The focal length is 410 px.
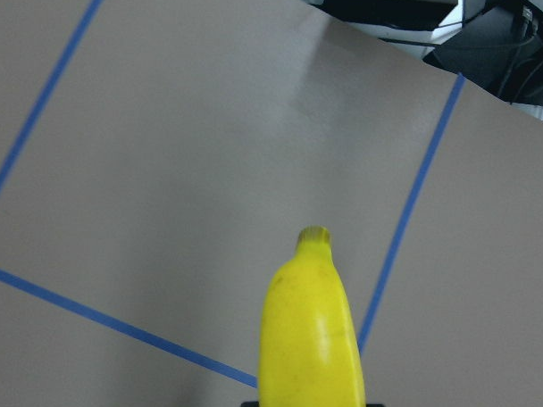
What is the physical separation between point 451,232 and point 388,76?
0.193 m

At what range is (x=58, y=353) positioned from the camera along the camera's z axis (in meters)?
0.407

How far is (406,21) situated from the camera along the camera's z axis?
56.6cm

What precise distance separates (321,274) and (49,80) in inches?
16.10

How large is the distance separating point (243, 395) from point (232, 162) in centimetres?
24.1

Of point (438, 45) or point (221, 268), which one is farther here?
point (438, 45)

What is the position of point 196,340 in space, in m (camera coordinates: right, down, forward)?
(-0.077, 0.140, 0.422)

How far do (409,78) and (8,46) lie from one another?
1.441 feet

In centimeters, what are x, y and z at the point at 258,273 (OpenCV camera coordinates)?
(-1.4, 7.4, 43.6)

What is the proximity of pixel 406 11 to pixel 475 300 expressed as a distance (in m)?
0.379

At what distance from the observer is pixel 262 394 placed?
0.140 meters

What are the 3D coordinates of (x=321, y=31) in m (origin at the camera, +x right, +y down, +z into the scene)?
(0.057, -0.198, 0.471)

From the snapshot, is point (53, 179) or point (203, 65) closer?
point (53, 179)

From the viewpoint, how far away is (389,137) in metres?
0.467

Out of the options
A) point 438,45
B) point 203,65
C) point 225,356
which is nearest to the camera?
point 225,356

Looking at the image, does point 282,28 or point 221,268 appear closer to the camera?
point 221,268

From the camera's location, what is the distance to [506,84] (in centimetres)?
56.5

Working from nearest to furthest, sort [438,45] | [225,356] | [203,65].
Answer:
[225,356], [203,65], [438,45]

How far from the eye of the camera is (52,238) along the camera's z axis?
1.373 feet

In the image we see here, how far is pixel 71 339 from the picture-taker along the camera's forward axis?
16.14 inches

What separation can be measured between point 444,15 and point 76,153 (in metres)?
0.498

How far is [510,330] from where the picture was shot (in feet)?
1.498

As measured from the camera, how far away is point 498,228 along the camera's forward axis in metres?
0.468
